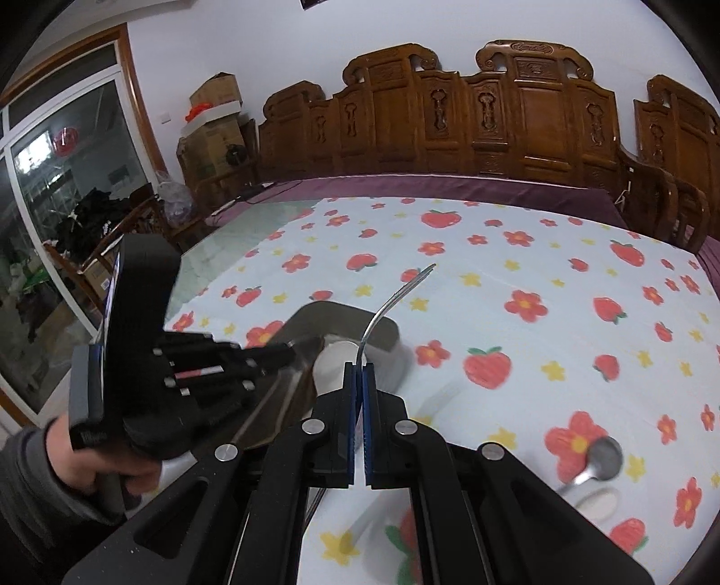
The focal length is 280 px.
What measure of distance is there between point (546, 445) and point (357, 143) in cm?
148.6

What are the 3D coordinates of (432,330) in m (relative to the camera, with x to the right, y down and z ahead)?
(0.082, 0.043, 0.304)

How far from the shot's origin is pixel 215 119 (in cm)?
144.6

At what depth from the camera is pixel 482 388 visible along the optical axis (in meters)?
0.23

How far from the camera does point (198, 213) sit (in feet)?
5.31

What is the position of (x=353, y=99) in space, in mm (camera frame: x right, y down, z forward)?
(-34, -1027, 1215)

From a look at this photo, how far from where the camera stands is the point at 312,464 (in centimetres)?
6.8

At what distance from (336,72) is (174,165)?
4.621ft

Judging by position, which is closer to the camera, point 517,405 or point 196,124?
point 517,405

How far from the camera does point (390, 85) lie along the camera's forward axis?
1.07 metres

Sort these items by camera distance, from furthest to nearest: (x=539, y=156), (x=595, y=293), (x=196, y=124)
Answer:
(x=196, y=124)
(x=539, y=156)
(x=595, y=293)

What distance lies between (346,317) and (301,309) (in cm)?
5.0

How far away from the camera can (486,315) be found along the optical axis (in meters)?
0.30

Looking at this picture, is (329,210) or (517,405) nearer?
(517,405)

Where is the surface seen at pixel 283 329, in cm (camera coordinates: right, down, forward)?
(-8.1, 3.9, 28.3)

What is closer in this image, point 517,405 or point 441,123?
point 517,405

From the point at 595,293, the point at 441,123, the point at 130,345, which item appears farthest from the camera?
the point at 441,123

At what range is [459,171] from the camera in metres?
1.09

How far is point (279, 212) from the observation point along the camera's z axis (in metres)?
0.79

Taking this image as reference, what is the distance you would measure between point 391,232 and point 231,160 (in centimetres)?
157.7

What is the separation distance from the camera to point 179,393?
0.413 feet

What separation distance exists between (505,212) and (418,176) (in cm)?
72.2

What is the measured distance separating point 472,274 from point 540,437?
0.788 feet
